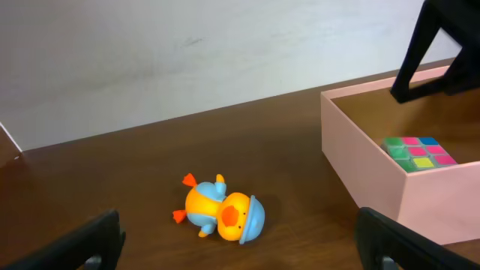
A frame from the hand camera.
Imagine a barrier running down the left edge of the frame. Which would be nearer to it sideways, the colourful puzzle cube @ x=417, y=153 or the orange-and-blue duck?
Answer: the orange-and-blue duck
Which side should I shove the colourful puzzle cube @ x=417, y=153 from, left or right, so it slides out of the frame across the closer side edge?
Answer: left
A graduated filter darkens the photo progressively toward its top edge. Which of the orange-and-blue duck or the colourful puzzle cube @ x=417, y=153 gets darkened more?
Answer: the colourful puzzle cube
